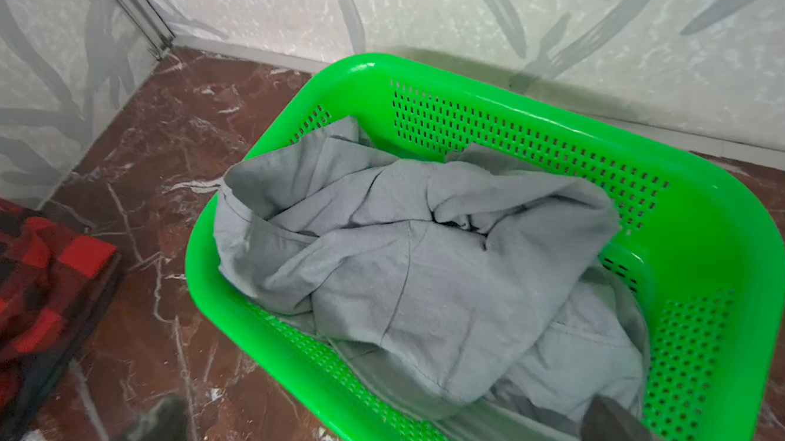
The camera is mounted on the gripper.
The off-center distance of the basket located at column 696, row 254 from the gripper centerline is 231 mm right.
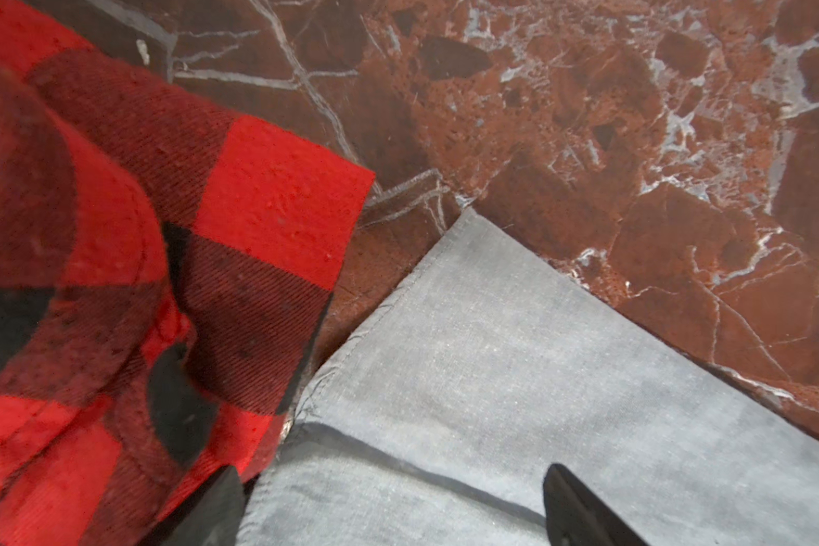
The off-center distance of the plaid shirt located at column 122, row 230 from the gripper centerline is 54 mm left.
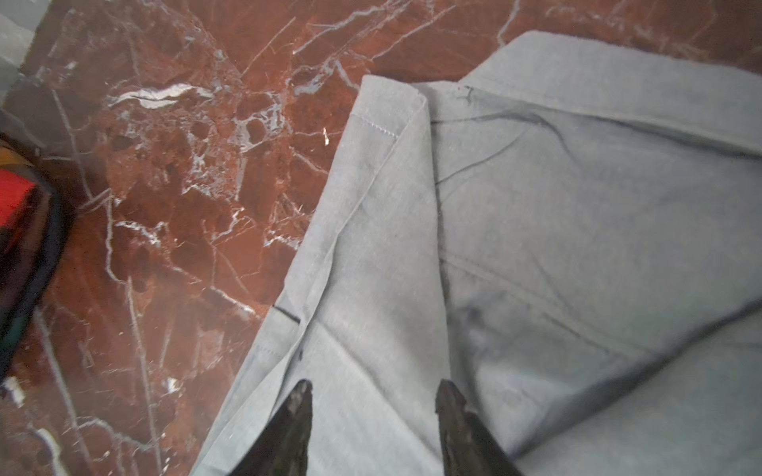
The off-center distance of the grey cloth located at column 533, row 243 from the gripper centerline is 88 mm right.
